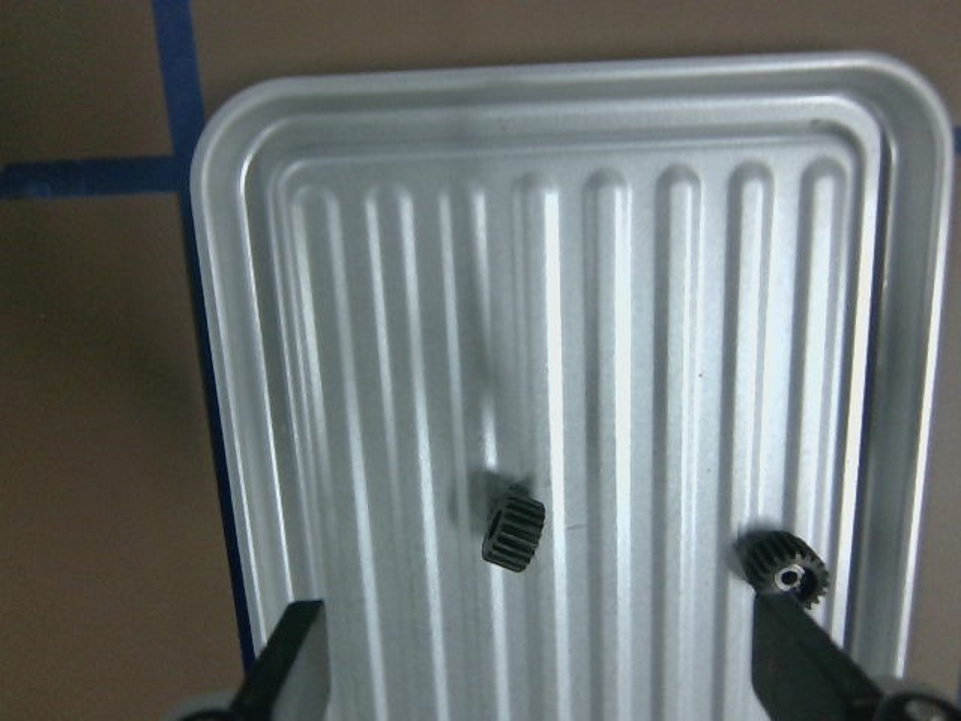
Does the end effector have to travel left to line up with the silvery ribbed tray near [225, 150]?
yes
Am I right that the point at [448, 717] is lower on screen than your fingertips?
Yes.
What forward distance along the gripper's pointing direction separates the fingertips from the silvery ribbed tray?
The approach-axis offset between the TCP and the silvery ribbed tray is 3.1 centimetres.
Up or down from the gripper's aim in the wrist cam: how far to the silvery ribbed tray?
Aligning the fingers with the silvery ribbed tray, as seen in the wrist camera, takes a vertical move of 11.1 centimetres up.
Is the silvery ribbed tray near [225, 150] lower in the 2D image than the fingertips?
No.
